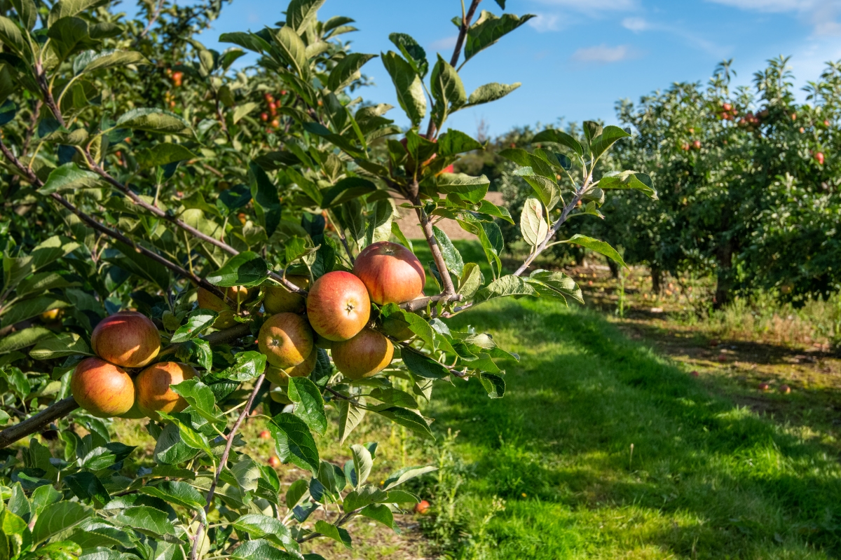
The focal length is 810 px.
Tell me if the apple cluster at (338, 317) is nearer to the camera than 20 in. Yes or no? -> no
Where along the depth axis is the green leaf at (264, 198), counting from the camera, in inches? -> 36.3 in
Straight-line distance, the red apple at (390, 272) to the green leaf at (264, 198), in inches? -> 7.2 in
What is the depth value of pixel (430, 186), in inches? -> 33.0 in
